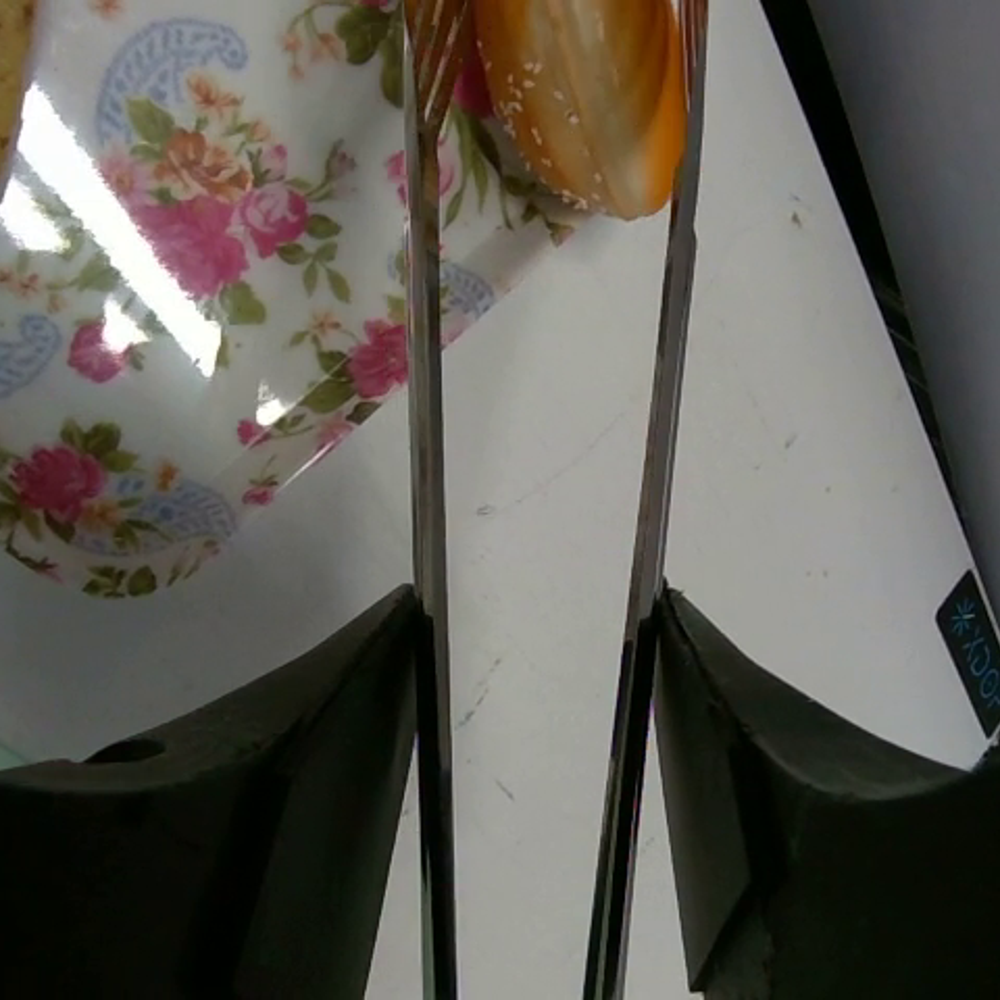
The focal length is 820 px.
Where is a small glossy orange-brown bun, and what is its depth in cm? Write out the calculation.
Location: (582, 71)
Endpoints: (496, 109), (684, 109)
Span in the image = 684 - 496 = 188 px
Physical span ≈ 4.6 cm
Distance = focal length × physical span / span in the image = 820 × 4.6 / 188 = 20.1 cm
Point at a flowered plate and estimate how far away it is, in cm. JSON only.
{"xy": [157, 323], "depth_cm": 18.7}
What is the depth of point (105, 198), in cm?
17.7
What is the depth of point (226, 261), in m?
0.19
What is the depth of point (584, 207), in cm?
21.1
